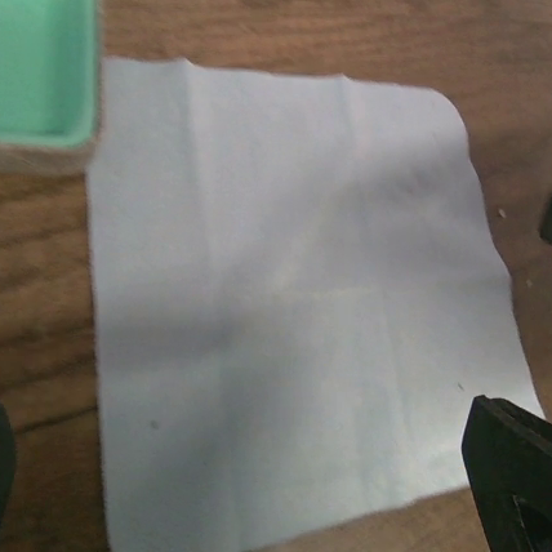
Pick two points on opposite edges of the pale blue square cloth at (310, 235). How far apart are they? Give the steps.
Actual span ≈ 13.7 cm
Endpoints: (302, 77), (327, 526)
Apparent span = √((327 - 302)² + (526 - 77)²) = 450 px
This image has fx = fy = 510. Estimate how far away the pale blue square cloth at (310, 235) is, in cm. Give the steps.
Depth = focal length × actual span / apparent span = 510 × 13.7 / 450 = 15.5 cm
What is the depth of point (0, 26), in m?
0.135
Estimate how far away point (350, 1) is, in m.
0.192
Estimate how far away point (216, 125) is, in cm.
15.4
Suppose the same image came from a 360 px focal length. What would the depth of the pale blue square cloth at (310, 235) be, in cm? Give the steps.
Depth = focal length × actual span / apparent span = 360 × 13.7 / 450 = 11.0 cm
